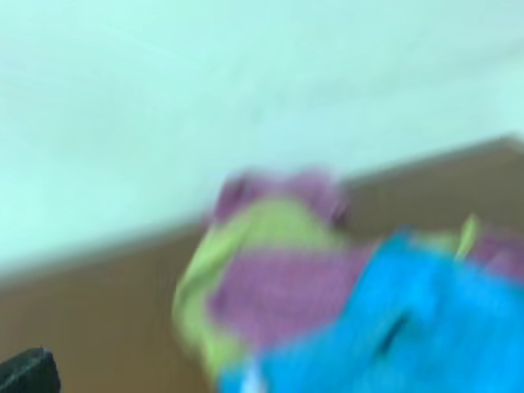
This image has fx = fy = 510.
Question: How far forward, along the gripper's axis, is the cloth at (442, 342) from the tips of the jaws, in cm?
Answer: 23.2 cm along the approach axis.

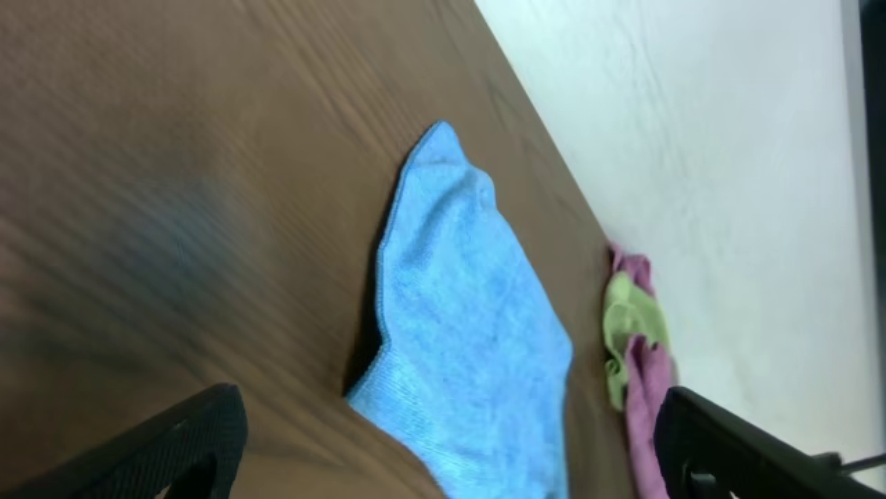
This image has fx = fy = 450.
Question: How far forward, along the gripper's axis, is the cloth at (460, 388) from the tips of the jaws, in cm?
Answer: 17.5 cm along the approach axis.

